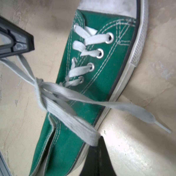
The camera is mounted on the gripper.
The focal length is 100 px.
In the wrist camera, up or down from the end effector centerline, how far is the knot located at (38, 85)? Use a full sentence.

From the hand camera's perspective, the knot located at (38, 85) is offset from the gripper centerline by 4.6 centimetres up.

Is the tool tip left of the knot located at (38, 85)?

No.

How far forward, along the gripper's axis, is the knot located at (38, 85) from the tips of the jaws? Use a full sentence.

The approach-axis offset between the TCP and the knot located at (38, 85) is 2.4 centimetres.

